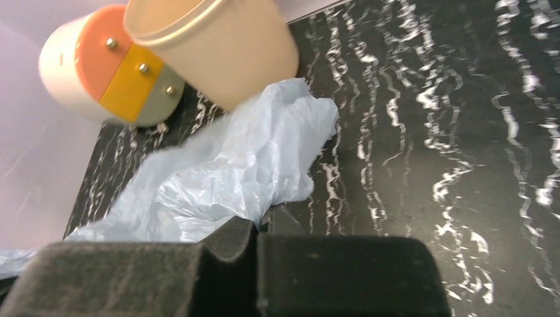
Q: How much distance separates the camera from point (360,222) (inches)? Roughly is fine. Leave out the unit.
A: 16
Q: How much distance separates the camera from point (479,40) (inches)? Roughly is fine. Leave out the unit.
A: 17
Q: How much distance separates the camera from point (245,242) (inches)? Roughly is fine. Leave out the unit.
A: 3
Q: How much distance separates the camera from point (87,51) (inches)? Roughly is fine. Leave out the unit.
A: 20
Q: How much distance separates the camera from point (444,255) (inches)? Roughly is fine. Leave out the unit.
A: 14
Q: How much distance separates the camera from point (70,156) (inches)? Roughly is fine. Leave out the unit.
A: 32
